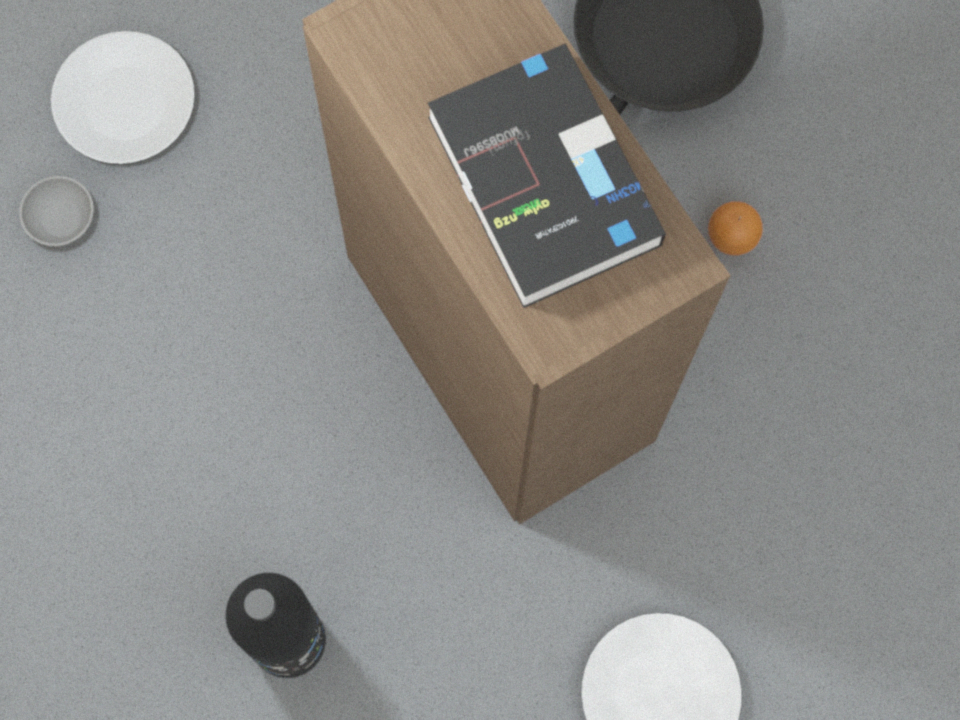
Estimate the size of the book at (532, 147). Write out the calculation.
Actual size ~ 19.8 cm
Endpoints: (496, 73), (596, 275)
Size in the image = sqrt((596 - 496)**2 + (275 - 73)**2) = 225 px
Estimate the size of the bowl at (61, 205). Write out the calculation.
Actual size ~ 9.0 cm
Endpoints: (31, 237), (82, 185)
Size in the image = sqrt((82 - 31)**2 + (237 - 185)**2) = 73 px
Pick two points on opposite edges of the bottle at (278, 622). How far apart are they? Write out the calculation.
Actual size ~ 8.4 cm
Endpoints: (247, 654), (305, 596)
Size in the image = sqrt((305 - 247)**2 + (654 - 596)**2) = 82 px
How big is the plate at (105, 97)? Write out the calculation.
Actual size ~ 17.8 cm
Endpoints: (51, 97), (193, 97)
Size in the image = 193 - 51 = 142 px
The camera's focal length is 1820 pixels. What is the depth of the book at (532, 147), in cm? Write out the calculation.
Depth = focal length * actual size / size in the image = 1820 * 19.8 / 225 = 160.2 cm
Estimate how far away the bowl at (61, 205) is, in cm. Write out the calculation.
Depth = focal length * actual size / size in the image = 1820 * 9.0 / 73 = 224.4 cm
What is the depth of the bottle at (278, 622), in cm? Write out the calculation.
Depth = focal length * actual size / size in the image = 1820 * 8.4 / 82 = 186.4 cm
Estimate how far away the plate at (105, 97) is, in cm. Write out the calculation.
Depth = focal length * actual size / size in the image = 1820 * 17.8 / 142 = 228.1 cm
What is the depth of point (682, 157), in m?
2.290
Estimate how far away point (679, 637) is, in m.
2.118
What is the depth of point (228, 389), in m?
2.205
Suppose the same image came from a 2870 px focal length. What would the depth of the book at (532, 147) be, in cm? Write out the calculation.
Depth = focal length * actual size / size in the image = 2870 * 19.8 / 225 = 252.6 cm
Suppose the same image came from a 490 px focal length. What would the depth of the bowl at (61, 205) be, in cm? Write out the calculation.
Depth = focal length * actual size / size in the image = 490 * 9.0 / 73 = 60.4 cm
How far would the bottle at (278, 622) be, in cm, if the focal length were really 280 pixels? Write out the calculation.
Depth = focal length * actual size / size in the image = 280 * 8.4 / 82 = 28.7 cm
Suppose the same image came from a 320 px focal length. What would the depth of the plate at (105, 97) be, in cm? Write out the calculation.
Depth = focal length * actual size / size in the image = 320 * 17.8 / 142 = 40.1 cm
